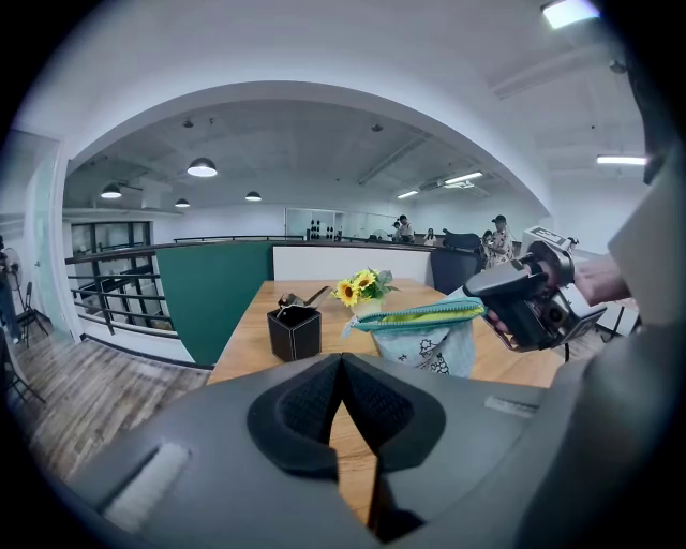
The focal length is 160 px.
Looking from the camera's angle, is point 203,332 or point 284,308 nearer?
point 284,308

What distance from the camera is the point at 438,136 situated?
1162mm

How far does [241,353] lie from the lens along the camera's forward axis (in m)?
0.34

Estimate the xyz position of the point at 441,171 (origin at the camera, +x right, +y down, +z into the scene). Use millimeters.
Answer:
(2783, -2897, 3707)

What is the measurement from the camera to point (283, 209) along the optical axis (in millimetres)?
4856

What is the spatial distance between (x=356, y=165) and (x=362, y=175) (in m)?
0.59

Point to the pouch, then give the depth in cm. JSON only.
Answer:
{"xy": [429, 326], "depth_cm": 16.0}

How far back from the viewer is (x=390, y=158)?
3.47 m

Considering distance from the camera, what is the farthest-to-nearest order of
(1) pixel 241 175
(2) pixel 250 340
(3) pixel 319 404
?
(1) pixel 241 175, (2) pixel 250 340, (3) pixel 319 404

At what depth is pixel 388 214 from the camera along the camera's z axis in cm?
565.2

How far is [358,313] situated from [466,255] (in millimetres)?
1153

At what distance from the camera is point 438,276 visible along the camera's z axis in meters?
1.11

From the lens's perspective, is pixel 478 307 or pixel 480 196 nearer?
pixel 478 307

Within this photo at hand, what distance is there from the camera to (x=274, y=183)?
4.50 meters

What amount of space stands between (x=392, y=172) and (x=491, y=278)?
5.26 m

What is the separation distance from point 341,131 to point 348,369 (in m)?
3.96

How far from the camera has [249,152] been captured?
3.15 m

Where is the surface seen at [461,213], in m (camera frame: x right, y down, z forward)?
(3.662, -1.834, 4.165)
